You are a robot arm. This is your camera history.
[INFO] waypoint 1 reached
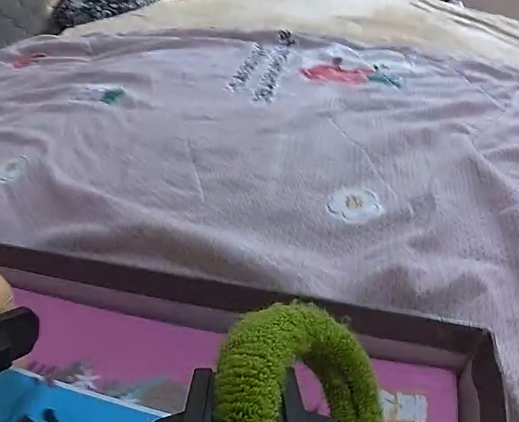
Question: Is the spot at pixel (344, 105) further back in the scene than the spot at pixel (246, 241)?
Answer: Yes

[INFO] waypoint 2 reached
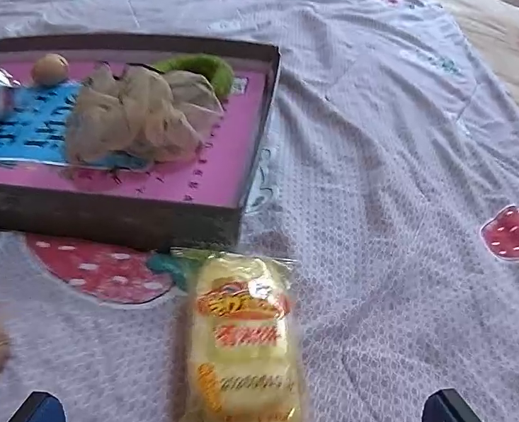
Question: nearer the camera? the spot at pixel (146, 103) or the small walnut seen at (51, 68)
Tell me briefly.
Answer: The spot at pixel (146, 103) sits closer.

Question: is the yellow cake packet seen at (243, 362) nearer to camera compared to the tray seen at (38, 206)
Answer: Yes

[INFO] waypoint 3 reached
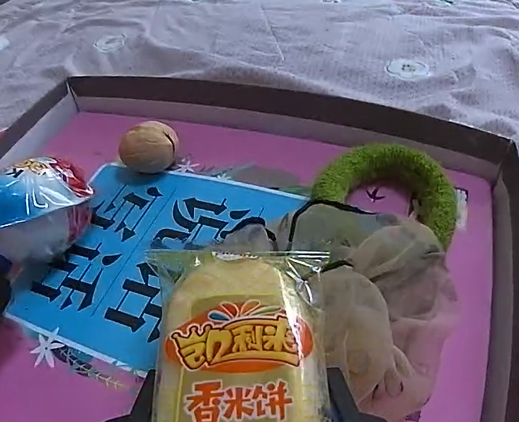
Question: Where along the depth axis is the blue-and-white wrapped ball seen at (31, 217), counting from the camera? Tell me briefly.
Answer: About 6.7 inches from the camera.

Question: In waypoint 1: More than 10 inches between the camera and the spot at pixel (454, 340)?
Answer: No

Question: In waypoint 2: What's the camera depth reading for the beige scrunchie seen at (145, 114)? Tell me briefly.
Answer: About 9.4 inches.

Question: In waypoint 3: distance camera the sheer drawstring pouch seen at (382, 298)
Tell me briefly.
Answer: Approximately 5.0 inches.

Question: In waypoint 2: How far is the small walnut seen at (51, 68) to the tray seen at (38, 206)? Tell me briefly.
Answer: I get 7.5 inches.

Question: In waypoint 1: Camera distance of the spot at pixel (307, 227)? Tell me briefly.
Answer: The depth is 10.1 inches.

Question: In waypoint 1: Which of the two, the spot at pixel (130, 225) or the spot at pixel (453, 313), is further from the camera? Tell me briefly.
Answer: Probably the spot at pixel (130, 225).

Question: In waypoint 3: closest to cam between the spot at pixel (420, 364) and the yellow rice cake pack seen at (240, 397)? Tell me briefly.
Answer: Looks like the yellow rice cake pack seen at (240, 397).

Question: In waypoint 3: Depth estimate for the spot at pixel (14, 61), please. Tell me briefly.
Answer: Its depth is about 16.0 inches.

